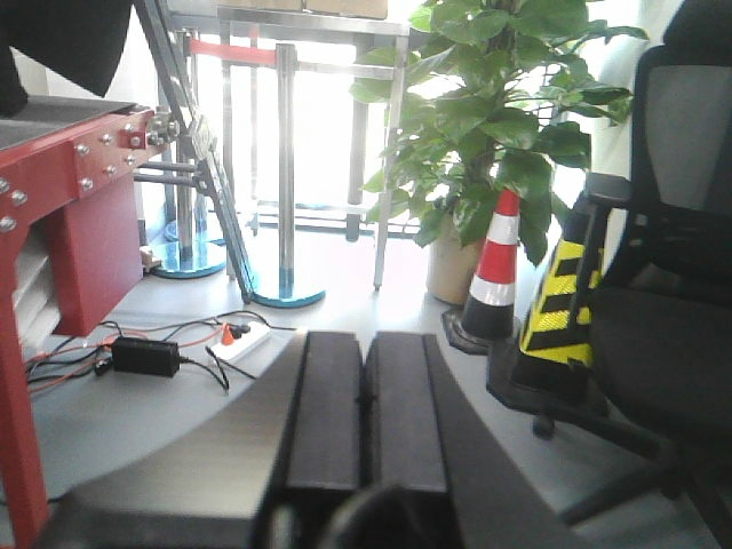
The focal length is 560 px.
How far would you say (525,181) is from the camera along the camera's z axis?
63.00 inches

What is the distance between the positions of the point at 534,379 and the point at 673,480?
0.436m

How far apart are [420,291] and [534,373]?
672 millimetres

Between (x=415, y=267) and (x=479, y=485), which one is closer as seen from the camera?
(x=479, y=485)

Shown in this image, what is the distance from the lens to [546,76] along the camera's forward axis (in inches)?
71.76

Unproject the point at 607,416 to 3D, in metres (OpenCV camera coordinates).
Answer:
(0.638, 0.428, 1.426)

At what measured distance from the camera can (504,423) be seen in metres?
1.468

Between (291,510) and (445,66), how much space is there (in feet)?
5.599

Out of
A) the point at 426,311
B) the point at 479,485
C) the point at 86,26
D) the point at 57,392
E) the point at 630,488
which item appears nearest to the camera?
the point at 479,485

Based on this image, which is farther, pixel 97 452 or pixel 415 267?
pixel 415 267

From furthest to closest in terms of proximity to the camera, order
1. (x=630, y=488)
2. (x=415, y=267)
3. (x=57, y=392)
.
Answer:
(x=415, y=267)
(x=57, y=392)
(x=630, y=488)

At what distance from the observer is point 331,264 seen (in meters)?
2.323

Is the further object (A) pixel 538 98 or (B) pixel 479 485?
(A) pixel 538 98

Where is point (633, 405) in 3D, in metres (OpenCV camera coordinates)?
(0.440, 0.251, 0.896)

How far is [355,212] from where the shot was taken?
87.28 inches

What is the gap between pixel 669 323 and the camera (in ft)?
3.524

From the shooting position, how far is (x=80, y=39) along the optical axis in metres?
0.978

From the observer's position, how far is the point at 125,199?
112.9cm

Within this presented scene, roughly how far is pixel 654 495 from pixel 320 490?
1477mm

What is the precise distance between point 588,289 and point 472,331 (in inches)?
25.74

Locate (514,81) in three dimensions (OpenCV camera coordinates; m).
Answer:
(0.509, -0.522, 1.800)

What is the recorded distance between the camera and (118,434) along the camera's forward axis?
134.3 cm

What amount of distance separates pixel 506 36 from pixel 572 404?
1.043 meters
